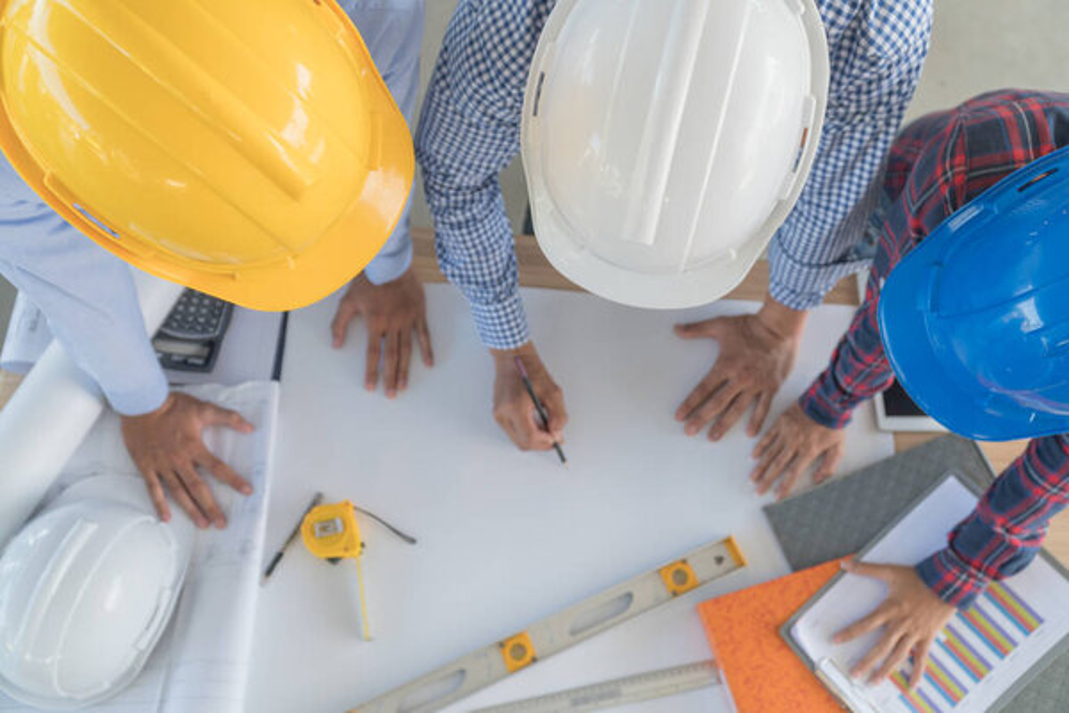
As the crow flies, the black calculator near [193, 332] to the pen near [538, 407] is 17.7 inches.
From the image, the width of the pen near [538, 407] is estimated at 0.4 inches.
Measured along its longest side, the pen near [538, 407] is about 5.5 inches.
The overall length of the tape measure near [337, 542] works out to 6.4 inches.
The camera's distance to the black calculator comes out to 49.7 inches.
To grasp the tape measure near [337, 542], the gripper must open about 2.2 inches.
